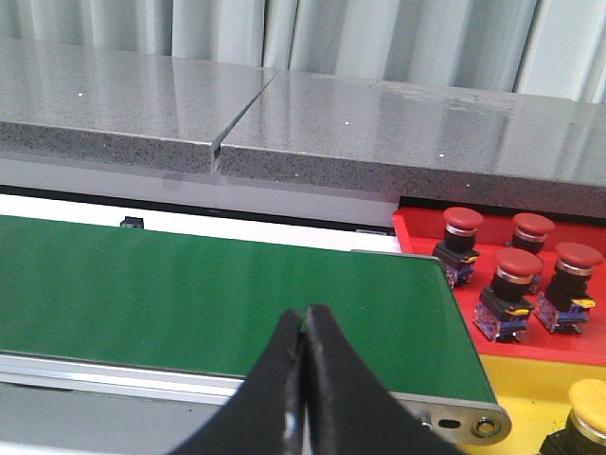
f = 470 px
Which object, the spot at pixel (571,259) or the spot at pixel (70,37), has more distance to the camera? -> The spot at pixel (70,37) lies farther out.
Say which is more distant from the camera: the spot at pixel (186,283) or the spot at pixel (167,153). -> Farther: the spot at pixel (167,153)
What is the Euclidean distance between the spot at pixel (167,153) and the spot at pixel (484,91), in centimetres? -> The distance is about 79.4 centimetres.
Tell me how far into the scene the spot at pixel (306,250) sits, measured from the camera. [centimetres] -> Around 38.0 centimetres.
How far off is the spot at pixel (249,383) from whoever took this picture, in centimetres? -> Close to 8.1 centimetres.
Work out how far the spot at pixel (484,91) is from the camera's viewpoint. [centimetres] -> 105.1 centimetres or so.
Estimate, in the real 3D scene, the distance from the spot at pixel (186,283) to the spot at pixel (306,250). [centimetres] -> Roughly 10.3 centimetres.
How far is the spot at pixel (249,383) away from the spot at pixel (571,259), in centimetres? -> 39.1 centimetres or so.
